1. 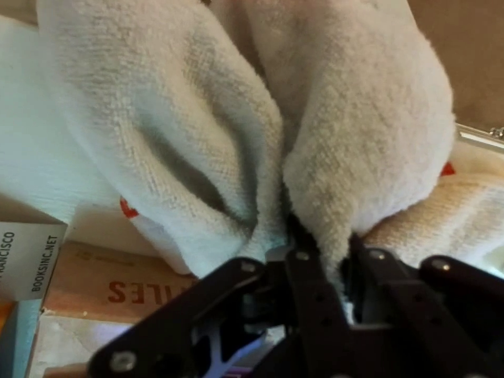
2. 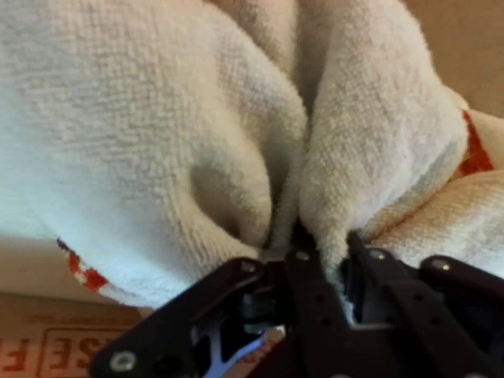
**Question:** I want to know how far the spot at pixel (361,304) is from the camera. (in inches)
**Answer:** 5.0 in

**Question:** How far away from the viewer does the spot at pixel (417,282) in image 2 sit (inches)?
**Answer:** 4.1 in

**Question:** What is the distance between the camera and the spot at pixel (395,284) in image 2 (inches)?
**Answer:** 4.1 in

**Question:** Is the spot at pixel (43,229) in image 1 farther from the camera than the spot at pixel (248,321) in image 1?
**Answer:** yes

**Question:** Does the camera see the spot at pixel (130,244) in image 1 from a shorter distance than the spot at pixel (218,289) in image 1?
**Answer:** no

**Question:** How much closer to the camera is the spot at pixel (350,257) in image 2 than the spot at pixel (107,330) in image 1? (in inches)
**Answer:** 1.9 in

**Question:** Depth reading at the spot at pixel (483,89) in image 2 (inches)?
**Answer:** 57.8 in

